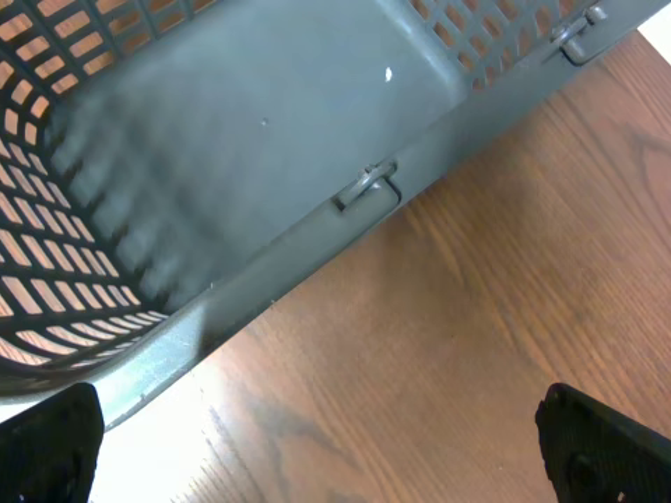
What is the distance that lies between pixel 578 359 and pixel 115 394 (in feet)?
1.447

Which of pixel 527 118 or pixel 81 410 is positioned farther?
pixel 527 118

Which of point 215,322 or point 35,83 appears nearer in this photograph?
point 215,322

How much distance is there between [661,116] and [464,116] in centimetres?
47.6

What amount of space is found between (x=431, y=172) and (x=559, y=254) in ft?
1.177

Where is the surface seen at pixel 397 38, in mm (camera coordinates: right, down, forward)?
(65, -224, 479)

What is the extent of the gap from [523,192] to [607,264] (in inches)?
4.40

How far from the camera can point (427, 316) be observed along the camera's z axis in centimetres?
43.3

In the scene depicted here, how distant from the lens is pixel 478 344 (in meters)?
0.435

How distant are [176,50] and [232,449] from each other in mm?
382

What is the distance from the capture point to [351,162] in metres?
0.448

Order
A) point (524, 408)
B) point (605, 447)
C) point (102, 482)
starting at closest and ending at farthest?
point (605, 447) < point (102, 482) < point (524, 408)

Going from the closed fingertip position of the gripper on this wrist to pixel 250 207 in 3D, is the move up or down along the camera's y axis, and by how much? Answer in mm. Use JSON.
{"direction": "up", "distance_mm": 76}

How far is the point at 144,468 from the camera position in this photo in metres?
0.381

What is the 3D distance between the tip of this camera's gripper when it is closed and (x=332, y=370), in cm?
32.6

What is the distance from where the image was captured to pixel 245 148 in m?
0.438

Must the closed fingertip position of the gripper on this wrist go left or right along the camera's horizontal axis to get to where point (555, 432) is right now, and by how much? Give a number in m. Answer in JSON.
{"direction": "right", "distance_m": 0.048}

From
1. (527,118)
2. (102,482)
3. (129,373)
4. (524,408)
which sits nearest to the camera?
(129,373)

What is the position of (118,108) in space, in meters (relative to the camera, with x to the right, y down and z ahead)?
(-0.210, -0.138, 0.429)

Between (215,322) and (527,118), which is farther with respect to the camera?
(527,118)

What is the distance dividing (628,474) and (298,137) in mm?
411

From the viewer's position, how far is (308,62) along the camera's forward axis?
461 mm

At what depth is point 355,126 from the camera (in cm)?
45.5

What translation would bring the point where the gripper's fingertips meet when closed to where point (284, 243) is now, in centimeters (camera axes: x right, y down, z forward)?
(-1.1, -3.6, 4.8)

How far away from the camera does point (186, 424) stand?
1.278 feet

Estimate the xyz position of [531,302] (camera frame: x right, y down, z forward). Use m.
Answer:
(0.191, 0.050, 0.450)

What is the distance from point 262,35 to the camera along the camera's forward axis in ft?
1.510
